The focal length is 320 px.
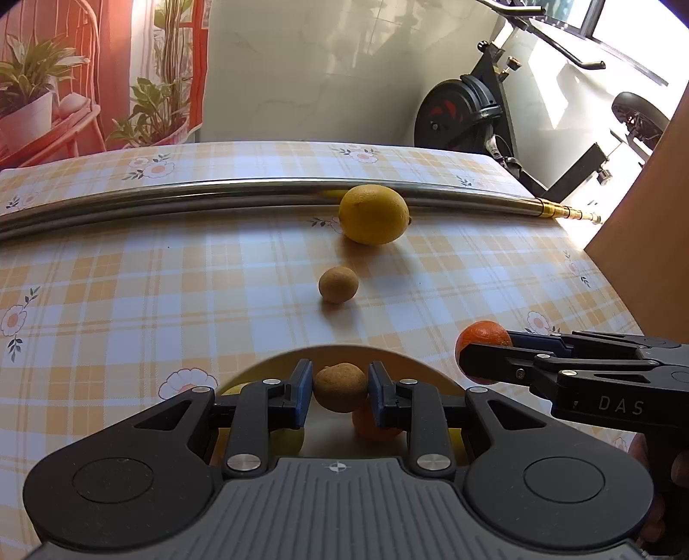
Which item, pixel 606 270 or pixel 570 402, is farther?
pixel 606 270

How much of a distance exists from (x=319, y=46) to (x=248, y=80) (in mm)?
324

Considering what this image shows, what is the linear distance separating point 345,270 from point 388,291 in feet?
0.161

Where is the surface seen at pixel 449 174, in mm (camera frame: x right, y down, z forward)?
(169, -177, 443)

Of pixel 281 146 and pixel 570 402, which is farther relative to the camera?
pixel 281 146

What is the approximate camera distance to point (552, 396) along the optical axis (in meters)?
0.109

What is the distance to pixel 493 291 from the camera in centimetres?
29.4

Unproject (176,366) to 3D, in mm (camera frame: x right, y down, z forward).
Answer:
(-103, 48, 183)

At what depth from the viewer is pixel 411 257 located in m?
0.298

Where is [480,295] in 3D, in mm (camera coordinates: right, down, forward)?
(136, 3, 286)

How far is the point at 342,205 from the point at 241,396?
0.208 m

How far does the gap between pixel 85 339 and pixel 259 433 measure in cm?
18.8

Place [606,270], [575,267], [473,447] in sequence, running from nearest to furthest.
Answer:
[473,447] → [575,267] → [606,270]

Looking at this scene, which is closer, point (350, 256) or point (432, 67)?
point (350, 256)

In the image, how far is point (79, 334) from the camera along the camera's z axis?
0.173m

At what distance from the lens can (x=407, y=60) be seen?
1.163 metres

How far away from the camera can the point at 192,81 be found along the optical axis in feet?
2.664

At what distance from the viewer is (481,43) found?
2.777 feet

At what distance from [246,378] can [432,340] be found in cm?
14.6

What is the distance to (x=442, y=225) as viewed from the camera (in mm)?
343

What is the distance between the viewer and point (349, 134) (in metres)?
1.412

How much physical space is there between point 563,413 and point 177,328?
0.226 metres

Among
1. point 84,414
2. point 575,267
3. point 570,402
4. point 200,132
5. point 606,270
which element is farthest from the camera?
point 200,132
